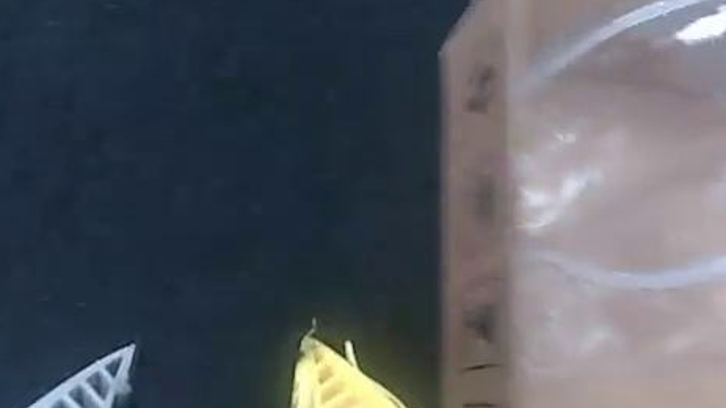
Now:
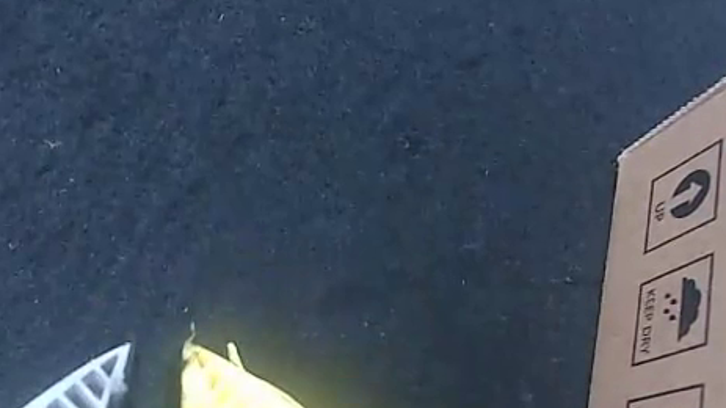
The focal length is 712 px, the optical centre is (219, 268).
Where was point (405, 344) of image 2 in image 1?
[270, 286]
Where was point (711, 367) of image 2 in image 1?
[498, 259]
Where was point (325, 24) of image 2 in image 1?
[145, 4]
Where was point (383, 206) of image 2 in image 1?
[230, 167]
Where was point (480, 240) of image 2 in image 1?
[323, 173]
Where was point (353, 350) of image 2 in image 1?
[226, 304]
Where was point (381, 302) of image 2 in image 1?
[243, 254]
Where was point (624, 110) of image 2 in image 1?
[444, 2]
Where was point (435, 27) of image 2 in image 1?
out of view
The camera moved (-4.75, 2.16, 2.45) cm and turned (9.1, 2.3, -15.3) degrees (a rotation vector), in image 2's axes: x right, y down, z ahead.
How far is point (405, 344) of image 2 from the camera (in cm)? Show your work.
In image 1: (270, 286)
Lens distortion: small
Without the rotation = (270, 286) rotated by (-9.1, -2.3, 15.3) degrees = (220, 408)
Shift in x = 220 - 405 = -185 px
Pixels from centre = 220 - 219 = 1 px
Depth = (focal length * move right - pixels from centre * move ahead) / shift = (712 * (-4.75) - 1 * 2.45) / (-185) = (-3382 - 2.45) / (-185) = -3384.45 / (-185) = 18.3 cm
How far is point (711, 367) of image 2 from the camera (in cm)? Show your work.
In image 1: (498, 259)
Lens distortion: small
Without the rotation = (498, 259) rotated by (-9.1, -2.3, 15.3) degrees = (448, 442)
Shift in x = 448 - 711 = -263 px
Pixels from centre = 448 - 219 = 229 px
Depth = (focal length * move right - pixels from centre * move ahead) / shift = (712 * (-4.75) - 229 * 2.45) / (-263) = (-3382 - 561.05) / (-263) = -3943.05 / (-263) = 15.0 cm
